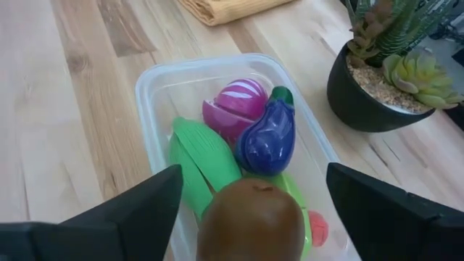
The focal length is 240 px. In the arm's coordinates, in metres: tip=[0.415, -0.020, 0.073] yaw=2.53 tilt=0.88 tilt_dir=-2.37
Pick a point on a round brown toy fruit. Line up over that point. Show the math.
Round brown toy fruit: at (249, 216)
Going straight down, the gripper lands at: (252, 175)
Error right in the picture ≈ -0.004 m
Error up in the picture ≈ -0.020 m
Picture right, in the arm's axes = (cos(yaw), sin(yaw)) = (cos(2.53), sin(2.53)) = (-0.819, 0.574)
Picture up, in the arm's axes = (-sin(yaw), cos(yaw)) = (-0.574, -0.819)
Move = error right · picture right + error up · picture up = -0.004 · (-0.819, 0.574) + (-0.020) · (-0.574, -0.819) = (0.015, 0.014) m
Goal = tip + move = (0.415, -0.020) + (0.015, 0.014) = (0.430, -0.006) m
Distance to move = √(0.015² + 0.014²) = 0.021 m
Lined up before the move (within 0.02 m)? 0.021 ≥ 0.02, so no
